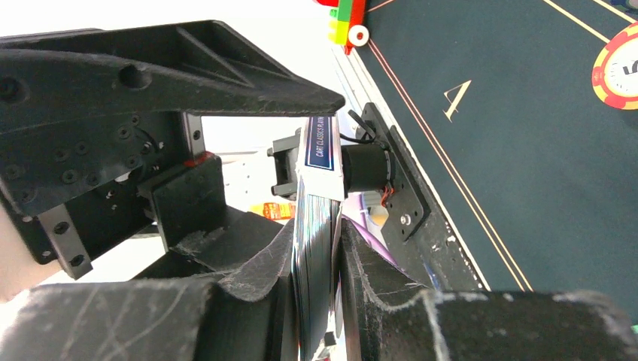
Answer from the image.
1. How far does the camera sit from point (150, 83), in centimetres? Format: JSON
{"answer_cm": 11.3}
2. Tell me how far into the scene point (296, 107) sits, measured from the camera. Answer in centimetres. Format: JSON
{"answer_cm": 13.2}
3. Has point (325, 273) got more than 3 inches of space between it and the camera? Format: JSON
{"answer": true}
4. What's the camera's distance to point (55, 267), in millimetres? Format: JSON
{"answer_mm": 148}
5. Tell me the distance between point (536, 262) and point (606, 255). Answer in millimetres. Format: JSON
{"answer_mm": 51}
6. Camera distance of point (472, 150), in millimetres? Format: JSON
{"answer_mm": 297}
